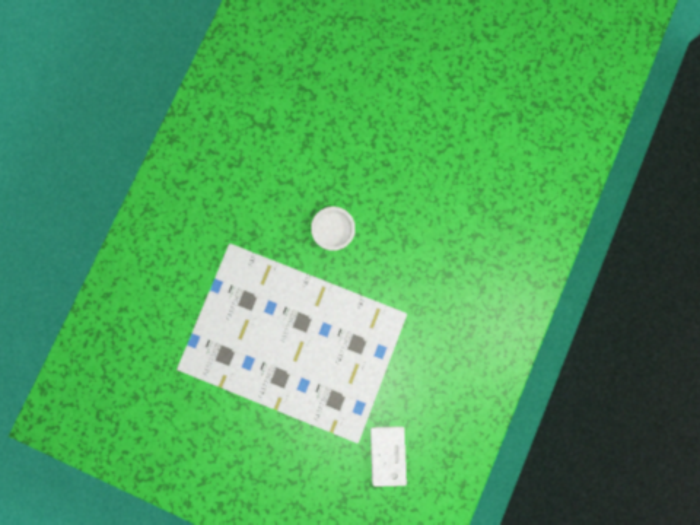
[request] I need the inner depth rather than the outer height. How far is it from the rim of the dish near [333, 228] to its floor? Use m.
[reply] 0.019 m
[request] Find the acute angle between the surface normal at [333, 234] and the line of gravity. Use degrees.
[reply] 0°
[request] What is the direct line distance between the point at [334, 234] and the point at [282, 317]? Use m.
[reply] 0.154 m
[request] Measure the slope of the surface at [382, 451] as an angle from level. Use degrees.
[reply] 1°
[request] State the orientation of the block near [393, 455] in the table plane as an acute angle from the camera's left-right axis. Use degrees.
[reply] 88°
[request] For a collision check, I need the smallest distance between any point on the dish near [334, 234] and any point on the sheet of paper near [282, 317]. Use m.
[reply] 0.048 m
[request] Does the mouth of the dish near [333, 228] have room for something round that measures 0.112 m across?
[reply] No
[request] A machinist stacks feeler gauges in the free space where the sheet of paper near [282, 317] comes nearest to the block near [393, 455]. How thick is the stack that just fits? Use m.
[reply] 0.009 m
